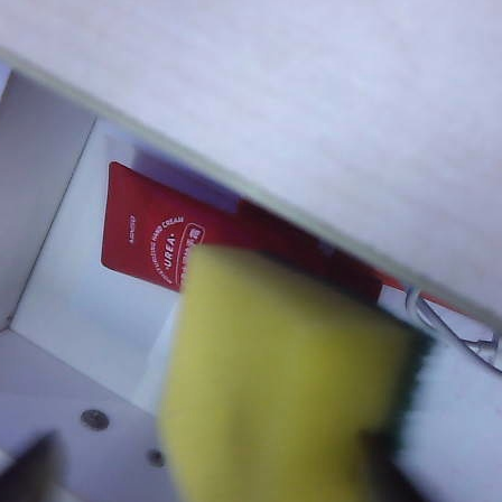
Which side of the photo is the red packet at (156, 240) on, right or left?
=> Left.
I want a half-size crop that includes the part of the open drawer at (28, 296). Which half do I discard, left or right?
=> Right.
